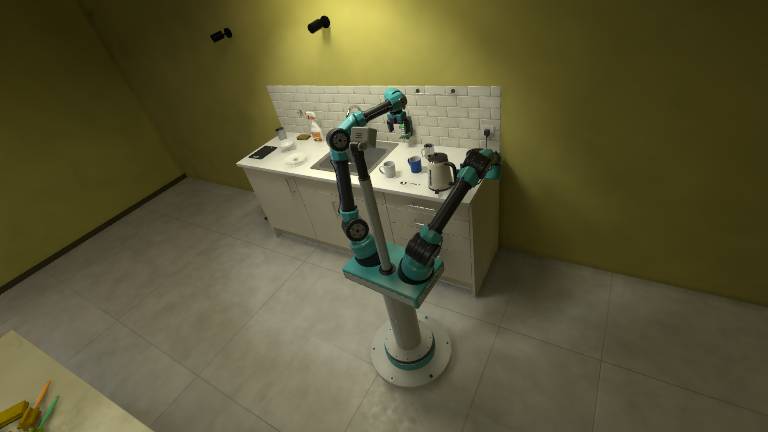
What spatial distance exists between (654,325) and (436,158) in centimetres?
172.7

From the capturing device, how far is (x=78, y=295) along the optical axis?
11.484 feet

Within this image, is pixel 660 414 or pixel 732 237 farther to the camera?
pixel 732 237

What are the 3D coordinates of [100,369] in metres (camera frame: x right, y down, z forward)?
(-2.195, 1.188, 2.732)

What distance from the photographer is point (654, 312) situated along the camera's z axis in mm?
2279

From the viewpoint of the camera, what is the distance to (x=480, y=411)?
200.7 cm

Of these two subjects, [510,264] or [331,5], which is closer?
[331,5]

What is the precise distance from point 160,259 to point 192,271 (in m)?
0.55

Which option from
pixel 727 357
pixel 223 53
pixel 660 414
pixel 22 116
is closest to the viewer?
pixel 660 414

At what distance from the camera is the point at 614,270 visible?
100.62 inches

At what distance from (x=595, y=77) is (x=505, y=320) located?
158.5 cm

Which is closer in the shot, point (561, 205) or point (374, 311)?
point (561, 205)

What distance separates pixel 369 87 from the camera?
2649 millimetres

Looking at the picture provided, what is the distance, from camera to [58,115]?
3.89 metres

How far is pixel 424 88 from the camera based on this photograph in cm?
242.8

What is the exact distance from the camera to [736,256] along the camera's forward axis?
2083 mm

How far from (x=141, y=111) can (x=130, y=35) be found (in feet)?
3.51

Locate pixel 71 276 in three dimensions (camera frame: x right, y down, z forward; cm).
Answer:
(-334.4, 64.7, 377.7)

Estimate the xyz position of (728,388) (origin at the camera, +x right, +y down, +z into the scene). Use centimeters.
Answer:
(183.0, 91.6, 187.5)

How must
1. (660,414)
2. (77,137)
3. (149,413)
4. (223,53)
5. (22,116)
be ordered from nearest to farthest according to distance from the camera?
(660,414) → (149,413) → (223,53) → (22,116) → (77,137)

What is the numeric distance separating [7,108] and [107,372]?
2953mm

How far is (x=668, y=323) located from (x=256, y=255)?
3.31 m

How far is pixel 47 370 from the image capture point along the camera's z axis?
184.7 cm
